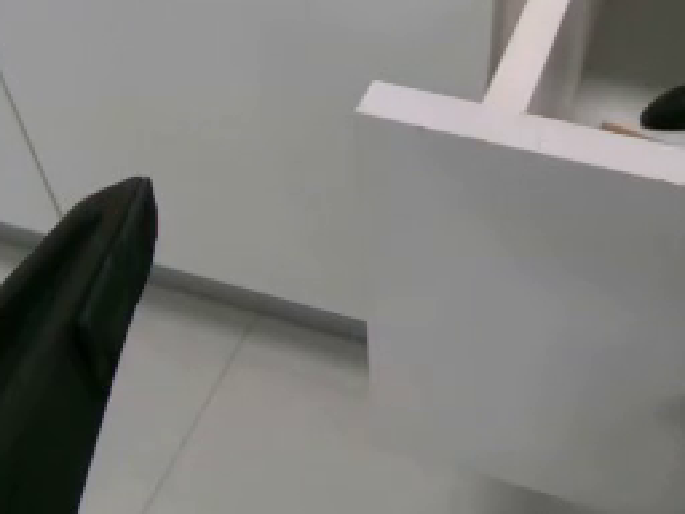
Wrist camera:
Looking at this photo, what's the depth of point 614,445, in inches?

14.0in

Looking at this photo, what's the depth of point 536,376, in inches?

13.3in

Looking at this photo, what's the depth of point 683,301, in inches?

10.7in

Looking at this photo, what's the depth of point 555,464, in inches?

15.1in

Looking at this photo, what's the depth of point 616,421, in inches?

13.4in

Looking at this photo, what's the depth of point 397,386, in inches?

15.0in

